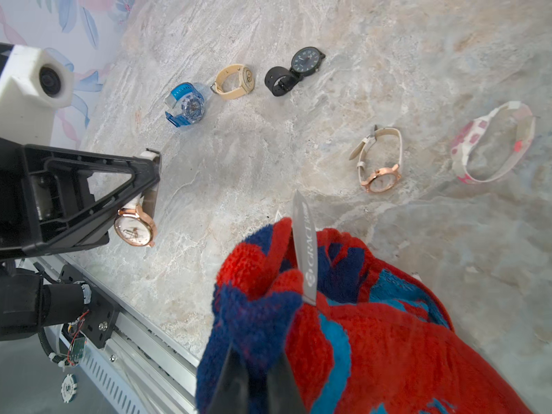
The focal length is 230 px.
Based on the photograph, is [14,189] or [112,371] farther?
[112,371]

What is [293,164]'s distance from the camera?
1.004 ft

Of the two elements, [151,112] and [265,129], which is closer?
[265,129]

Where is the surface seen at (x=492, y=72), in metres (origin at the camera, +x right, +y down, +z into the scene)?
(0.212, -0.124, 0.240)

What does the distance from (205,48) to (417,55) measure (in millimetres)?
355

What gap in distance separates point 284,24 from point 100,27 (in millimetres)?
577

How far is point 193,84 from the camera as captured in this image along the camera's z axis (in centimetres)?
42.4

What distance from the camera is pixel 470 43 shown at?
0.253 meters

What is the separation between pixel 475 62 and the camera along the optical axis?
0.813ft

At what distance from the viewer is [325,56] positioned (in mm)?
321

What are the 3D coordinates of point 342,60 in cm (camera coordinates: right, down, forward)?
(8.6, -17.9, 30.9)

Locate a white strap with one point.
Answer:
[378,161]

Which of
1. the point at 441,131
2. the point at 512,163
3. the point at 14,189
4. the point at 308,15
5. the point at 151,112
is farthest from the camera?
the point at 151,112

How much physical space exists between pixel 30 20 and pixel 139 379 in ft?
2.412

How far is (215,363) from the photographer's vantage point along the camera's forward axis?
0.071 meters

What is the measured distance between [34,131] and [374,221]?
312 millimetres

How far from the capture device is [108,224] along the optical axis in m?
0.168

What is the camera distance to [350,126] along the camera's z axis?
286 mm
